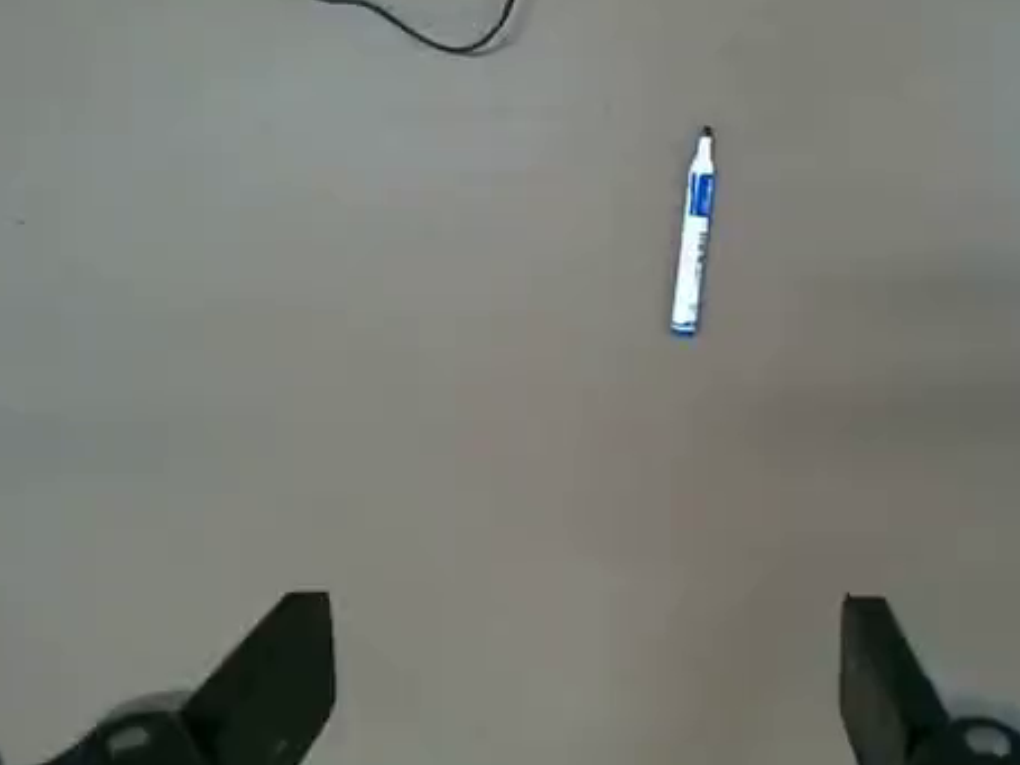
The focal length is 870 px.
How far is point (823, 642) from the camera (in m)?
0.62
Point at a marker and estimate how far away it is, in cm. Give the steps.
Position in the image: (702, 169)
Edges: (682, 335), (707, 126)
Size in pixels = √((707 - 682)² + (335 - 126)²) = 210 px
Real size ≈ 13.8 cm
Distance from the camera = focal length × real size / size in pixels = 870 × 13.8 / 210 = 57.2 cm
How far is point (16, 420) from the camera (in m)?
0.62
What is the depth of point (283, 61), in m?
0.58
